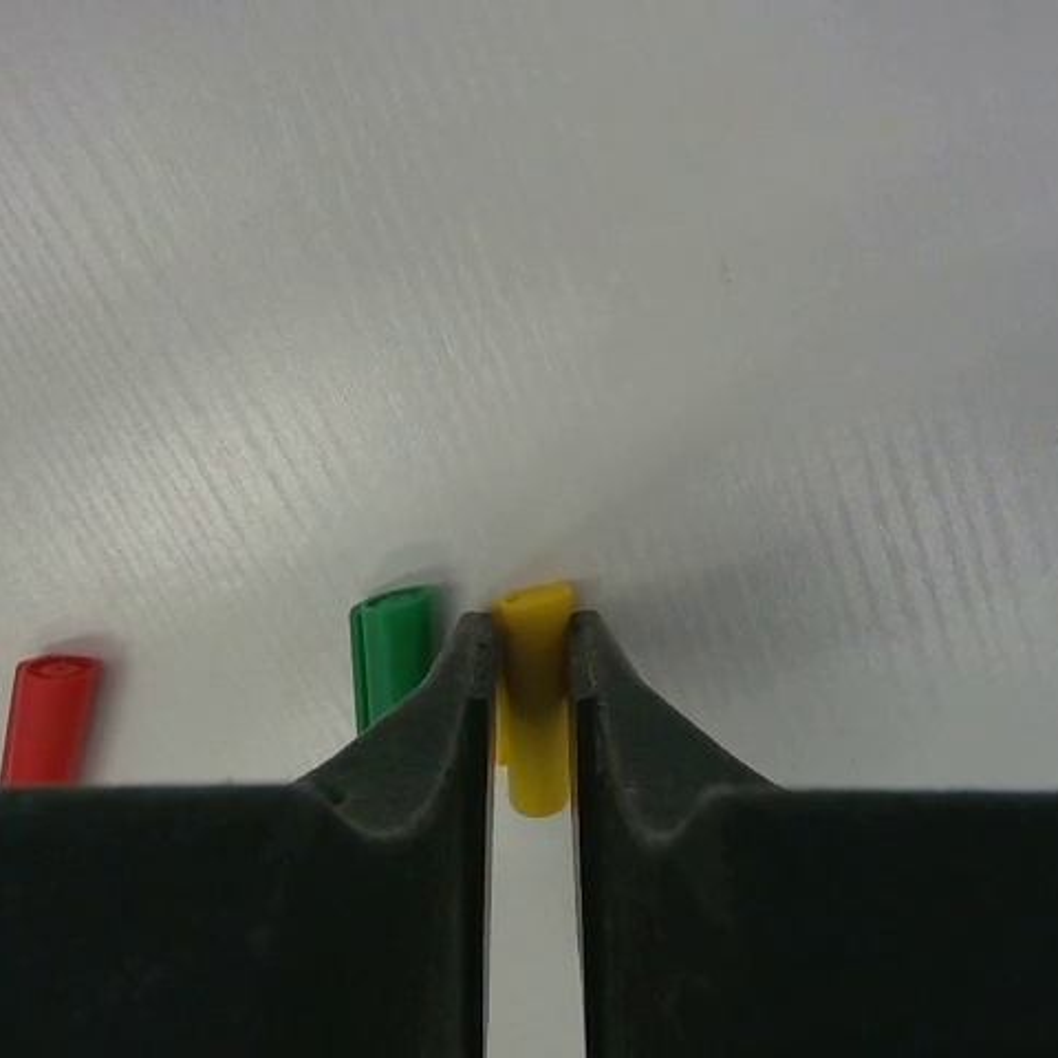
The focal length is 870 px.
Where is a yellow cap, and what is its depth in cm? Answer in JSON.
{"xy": [530, 616], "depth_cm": 14.3}
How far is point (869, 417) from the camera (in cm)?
13.8
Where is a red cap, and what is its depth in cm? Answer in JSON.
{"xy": [54, 684], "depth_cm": 14.8}
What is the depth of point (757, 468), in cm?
14.1
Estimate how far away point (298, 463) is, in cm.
14.4
